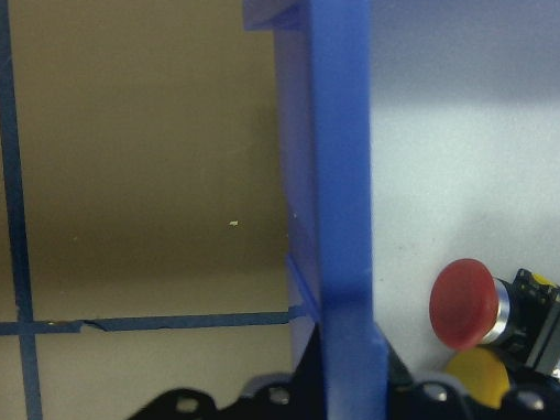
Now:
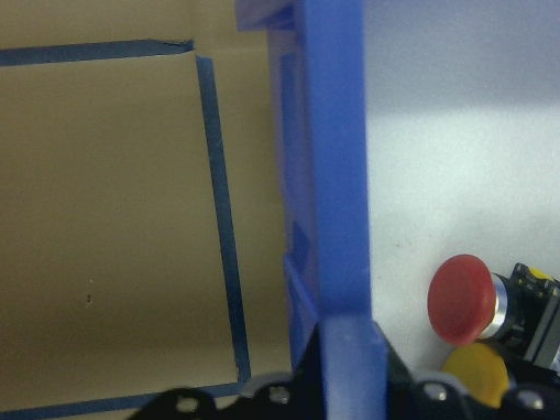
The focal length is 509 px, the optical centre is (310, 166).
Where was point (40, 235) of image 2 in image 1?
out of view
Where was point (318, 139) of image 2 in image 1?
moved
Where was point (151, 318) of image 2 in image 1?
out of view
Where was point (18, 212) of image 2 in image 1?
out of view
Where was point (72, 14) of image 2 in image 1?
out of view
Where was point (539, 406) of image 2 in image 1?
on the gripper
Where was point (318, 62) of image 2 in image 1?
moved
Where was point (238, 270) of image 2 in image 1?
[23, 202]
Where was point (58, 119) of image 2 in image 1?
out of view
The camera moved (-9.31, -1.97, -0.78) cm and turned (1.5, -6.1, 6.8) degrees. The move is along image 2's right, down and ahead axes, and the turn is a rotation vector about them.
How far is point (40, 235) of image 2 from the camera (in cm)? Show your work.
In image 1: out of view, so can't triangulate
Depth by eye ~ 32.7 cm
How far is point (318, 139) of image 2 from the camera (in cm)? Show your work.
In image 1: it moved, so can't triangulate
Depth by eye ~ 9.5 cm
